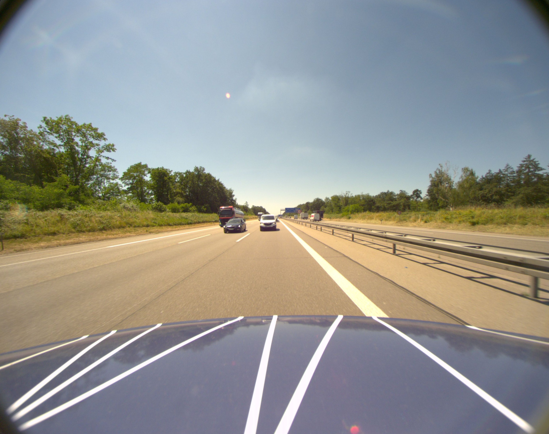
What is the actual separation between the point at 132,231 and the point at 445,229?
38.6 meters

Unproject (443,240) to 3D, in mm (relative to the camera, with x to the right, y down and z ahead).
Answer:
(11510, 1452, 13194)

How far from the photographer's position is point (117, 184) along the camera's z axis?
57505mm

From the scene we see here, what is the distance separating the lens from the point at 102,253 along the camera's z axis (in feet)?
33.7

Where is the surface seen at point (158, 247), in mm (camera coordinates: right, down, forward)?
(-7056, 1710, 11673)

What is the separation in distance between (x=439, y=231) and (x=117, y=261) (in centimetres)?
2926

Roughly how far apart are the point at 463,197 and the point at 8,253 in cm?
7308

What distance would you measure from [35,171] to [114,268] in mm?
40293

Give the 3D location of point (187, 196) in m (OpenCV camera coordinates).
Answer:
(-33.37, -8.39, 73.35)

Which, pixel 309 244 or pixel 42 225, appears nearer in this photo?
pixel 309 244

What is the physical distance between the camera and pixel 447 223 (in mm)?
28175

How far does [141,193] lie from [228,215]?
48429 mm

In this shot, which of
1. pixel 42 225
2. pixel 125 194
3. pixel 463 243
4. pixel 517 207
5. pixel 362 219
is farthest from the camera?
pixel 125 194

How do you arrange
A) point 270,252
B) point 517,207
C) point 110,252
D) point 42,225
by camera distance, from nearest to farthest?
point 270,252 < point 110,252 < point 42,225 < point 517,207

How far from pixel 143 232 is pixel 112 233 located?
3.48 metres

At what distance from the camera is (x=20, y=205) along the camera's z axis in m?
17.2

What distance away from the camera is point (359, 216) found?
59.2 meters

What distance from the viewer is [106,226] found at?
1811 centimetres

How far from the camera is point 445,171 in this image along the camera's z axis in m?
54.1

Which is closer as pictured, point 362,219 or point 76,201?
point 76,201

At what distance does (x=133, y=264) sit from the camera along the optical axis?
24.2 feet

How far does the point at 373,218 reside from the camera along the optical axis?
50.5 meters

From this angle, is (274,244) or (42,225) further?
(42,225)
